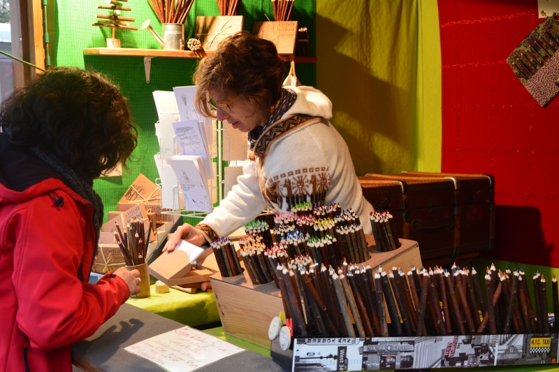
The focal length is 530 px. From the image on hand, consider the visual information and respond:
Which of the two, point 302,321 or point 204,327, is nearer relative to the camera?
point 302,321

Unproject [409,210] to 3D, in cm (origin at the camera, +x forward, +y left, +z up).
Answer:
(319, -78, -14)

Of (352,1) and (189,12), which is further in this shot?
(352,1)

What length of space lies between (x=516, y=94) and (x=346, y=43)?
4.18 feet

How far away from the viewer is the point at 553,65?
3305 mm

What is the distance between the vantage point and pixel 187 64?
353 centimetres

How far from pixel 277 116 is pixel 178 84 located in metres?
1.69

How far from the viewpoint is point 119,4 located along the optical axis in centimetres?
309

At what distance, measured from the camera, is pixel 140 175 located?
329 cm

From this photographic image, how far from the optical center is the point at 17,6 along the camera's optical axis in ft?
9.71

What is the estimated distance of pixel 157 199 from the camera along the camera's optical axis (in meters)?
3.21

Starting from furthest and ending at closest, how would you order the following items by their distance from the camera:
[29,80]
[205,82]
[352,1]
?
[352,1] > [205,82] > [29,80]

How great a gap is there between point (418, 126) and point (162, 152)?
229 centimetres

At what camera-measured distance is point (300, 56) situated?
3.62 m

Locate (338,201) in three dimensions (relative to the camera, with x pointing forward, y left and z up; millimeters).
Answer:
(2016, -223, -59)

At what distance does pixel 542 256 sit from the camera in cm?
348

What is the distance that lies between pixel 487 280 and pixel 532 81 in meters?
2.65

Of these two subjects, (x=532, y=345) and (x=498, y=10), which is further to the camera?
(x=498, y=10)

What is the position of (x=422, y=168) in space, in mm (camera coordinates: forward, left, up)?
(4246, -1139, 142)

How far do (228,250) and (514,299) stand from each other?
0.76 meters

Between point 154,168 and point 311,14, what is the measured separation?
1.64 metres

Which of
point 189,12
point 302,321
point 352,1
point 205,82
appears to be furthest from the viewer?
point 352,1

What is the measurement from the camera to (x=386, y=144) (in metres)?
4.26
